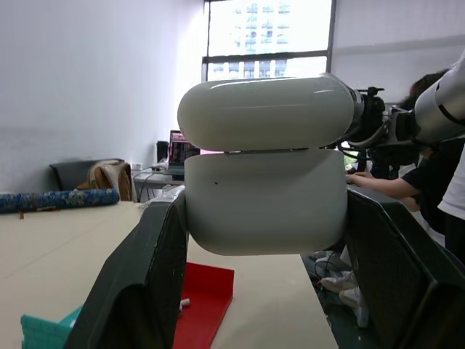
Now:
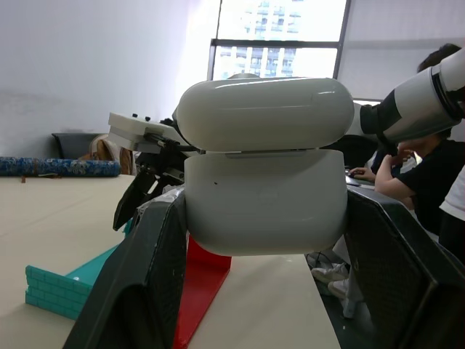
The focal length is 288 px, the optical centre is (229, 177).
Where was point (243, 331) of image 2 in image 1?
out of view
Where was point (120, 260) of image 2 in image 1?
on the gripper
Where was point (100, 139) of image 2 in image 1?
[98, 167]
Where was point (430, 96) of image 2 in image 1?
moved
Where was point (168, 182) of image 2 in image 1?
hidden
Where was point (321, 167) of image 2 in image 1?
moved
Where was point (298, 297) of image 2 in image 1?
[302, 323]
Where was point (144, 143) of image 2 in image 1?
moved
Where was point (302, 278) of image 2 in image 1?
[306, 302]
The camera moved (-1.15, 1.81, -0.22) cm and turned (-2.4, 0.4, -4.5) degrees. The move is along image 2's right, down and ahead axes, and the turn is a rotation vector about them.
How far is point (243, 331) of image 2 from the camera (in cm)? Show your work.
Match in image 1: out of view, so can't triangulate
Depth ≈ 26.2 cm
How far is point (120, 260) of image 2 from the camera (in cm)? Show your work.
Match in image 1: it moves with the camera, so can't triangulate
Depth ≈ 6.2 cm
